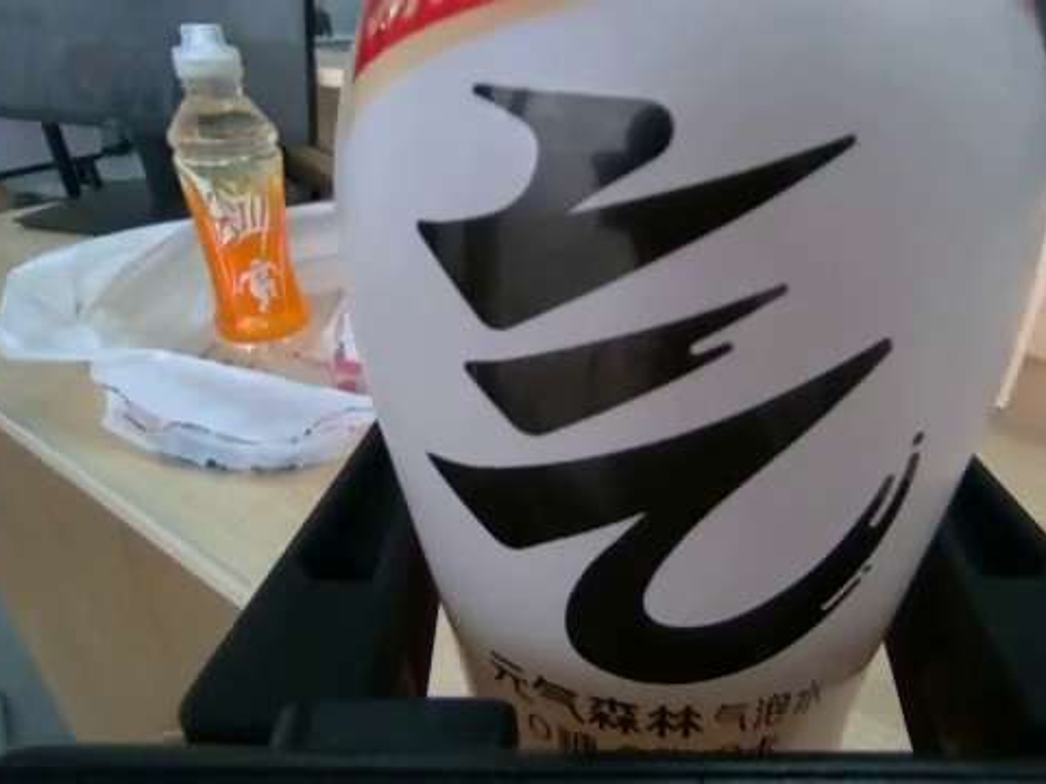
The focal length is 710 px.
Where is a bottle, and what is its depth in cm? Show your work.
Location: (223, 138)
Edges: (186, 194), (281, 170)
Size in pixels = √((281 - 186)² + (194 - 170)²) = 98 px
True size ≈ 6.4 cm
Depth = focal length × true size / size in pixels = 710 × 6.4 / 98 = 46.4 cm
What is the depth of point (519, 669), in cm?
8.2
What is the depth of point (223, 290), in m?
0.513
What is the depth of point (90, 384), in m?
0.516
